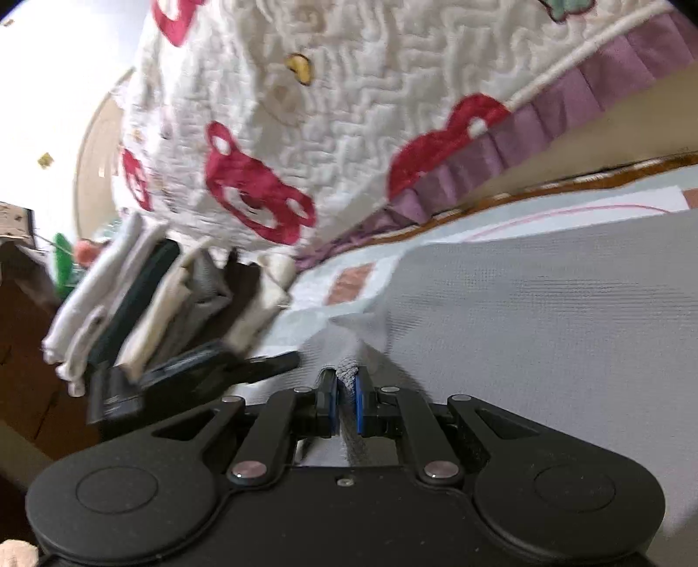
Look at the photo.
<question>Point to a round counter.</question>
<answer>not visible</answer>
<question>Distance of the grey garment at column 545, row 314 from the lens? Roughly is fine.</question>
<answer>201 millimetres</answer>
